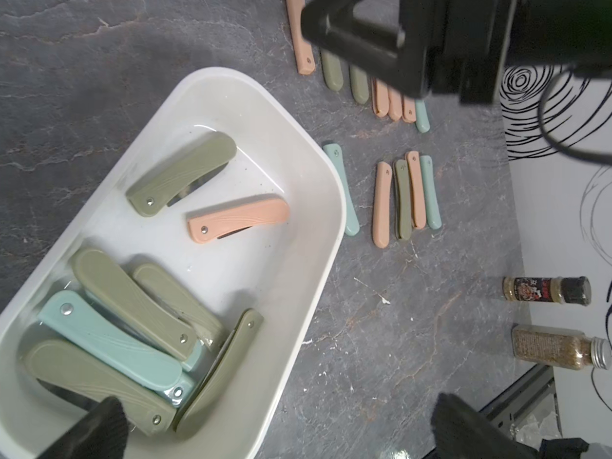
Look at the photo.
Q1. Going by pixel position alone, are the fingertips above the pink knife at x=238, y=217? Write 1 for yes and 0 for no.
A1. 0

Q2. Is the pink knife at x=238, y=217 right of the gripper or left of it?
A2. left

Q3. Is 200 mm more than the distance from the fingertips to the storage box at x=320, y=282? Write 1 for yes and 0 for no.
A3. 1

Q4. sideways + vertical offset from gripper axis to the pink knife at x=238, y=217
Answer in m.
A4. left by 0.034 m, down by 0.035 m

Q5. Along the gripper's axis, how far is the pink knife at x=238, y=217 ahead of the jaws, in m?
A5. 0.194 m

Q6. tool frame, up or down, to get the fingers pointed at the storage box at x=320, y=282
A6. down

